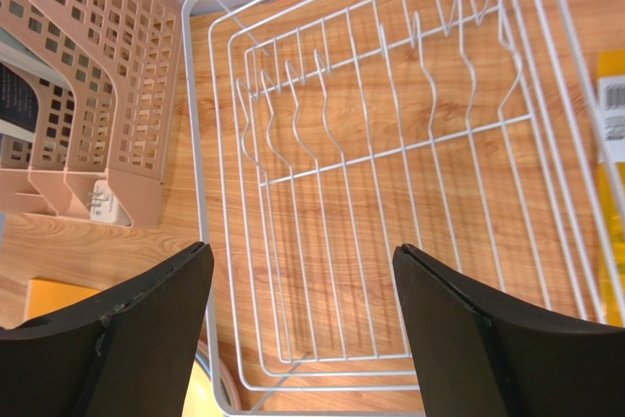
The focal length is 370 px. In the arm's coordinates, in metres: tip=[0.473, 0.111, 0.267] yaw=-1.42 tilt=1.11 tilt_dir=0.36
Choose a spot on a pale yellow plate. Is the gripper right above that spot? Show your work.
Pale yellow plate: pixel (199, 398)
Spot straight below the gripper: (401, 266)
Offset right in the image ≈ -0.243 m
Offset up in the image ≈ -0.151 m
Image right, in the arm's axes = (cos(yaw), sin(yaw)) = (cos(-1.42), sin(-1.42)) = (0.150, -0.989)
Image up, in the arm's axes = (-sin(yaw), cos(yaw)) = (0.989, 0.150)
Move = offset right × image right + offset up × image up = -0.243 × (0.150, -0.989) + (-0.151) × (0.989, 0.150) = (-0.186, 0.218) m
New position = tip + move = (0.473, 0.111) + (-0.186, 0.218) = (0.287, 0.329) m
Length of the move = √((-0.186)² + 0.218²) = 0.287 m
Lined up (within 0.02 m)? 0.287 ≥ 0.02, so no
